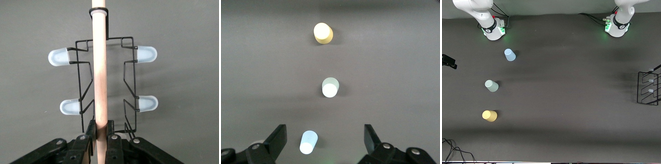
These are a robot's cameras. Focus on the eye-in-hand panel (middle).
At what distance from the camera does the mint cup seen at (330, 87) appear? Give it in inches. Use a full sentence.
From where the picture was taken, the mint cup seen at (330, 87) is about 19.3 in away.
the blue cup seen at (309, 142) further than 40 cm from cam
yes
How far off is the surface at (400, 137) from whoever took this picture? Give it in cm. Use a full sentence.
The estimated depth of the surface at (400, 137) from the camera is 63.5 cm.
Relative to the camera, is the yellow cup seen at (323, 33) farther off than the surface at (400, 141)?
no
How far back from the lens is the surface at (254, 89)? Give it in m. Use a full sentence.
The surface at (254, 89) sits 0.606 m from the camera.
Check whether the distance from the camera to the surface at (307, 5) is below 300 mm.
no
